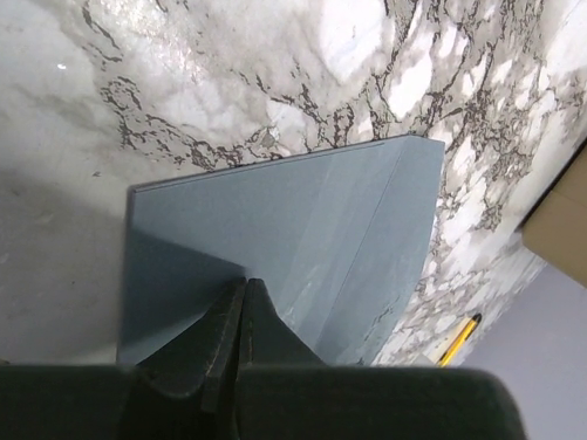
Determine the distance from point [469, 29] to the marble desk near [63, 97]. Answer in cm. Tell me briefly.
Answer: About 13.6 cm, straight-line.
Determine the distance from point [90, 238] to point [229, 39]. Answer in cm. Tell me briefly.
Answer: About 5.1 cm, straight-line.
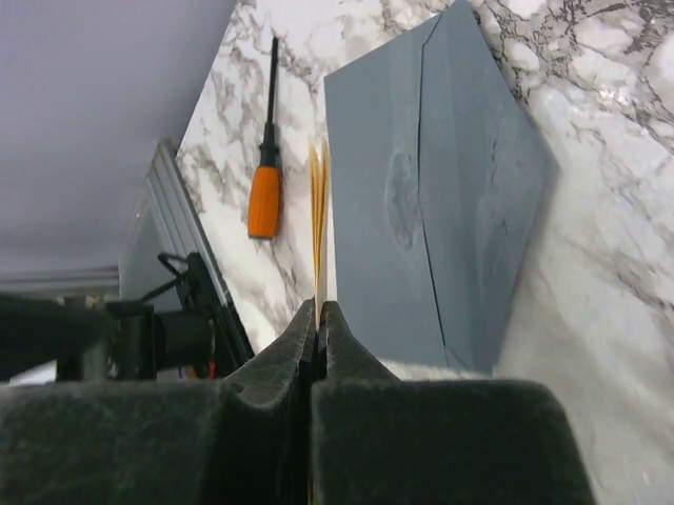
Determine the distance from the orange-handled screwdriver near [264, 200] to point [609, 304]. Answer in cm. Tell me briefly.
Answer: About 26.7 cm, straight-line.
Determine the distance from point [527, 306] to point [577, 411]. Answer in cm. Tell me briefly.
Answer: About 5.6 cm, straight-line.
